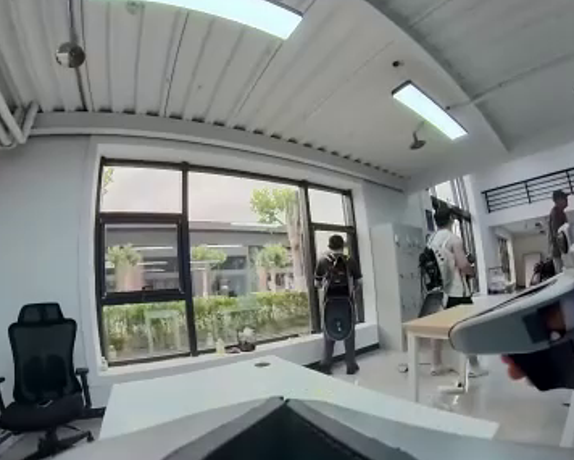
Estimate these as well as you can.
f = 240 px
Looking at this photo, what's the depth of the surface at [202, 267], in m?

Approximately 2.593 m

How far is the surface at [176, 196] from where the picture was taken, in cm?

Approximately 264.2 cm

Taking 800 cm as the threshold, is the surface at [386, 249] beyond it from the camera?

No

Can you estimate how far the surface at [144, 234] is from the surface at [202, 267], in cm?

Approximately 71.3 cm

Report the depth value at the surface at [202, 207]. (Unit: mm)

Approximately 2780 mm

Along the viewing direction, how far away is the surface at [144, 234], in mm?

Approximately 2351 mm

